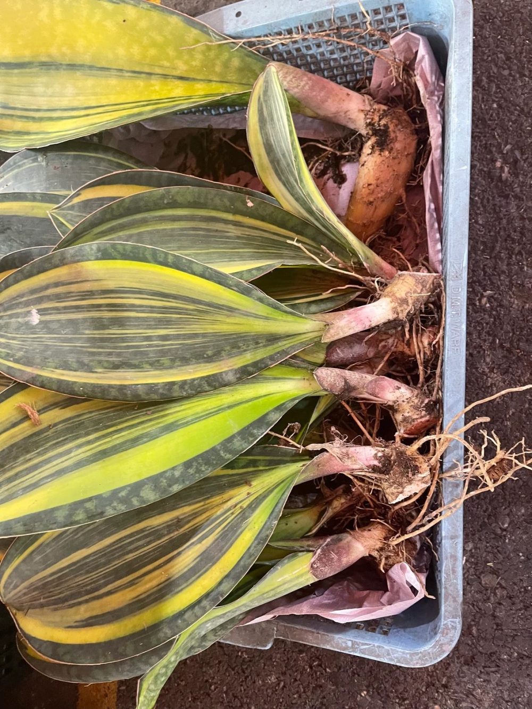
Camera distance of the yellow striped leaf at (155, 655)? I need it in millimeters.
384
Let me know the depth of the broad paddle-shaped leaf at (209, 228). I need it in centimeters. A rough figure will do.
40
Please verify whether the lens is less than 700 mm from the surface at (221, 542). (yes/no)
Yes.
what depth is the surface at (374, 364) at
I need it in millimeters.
436
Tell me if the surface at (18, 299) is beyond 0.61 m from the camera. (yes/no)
No.
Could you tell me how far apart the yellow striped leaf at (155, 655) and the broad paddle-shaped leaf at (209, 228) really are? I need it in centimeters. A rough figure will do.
22
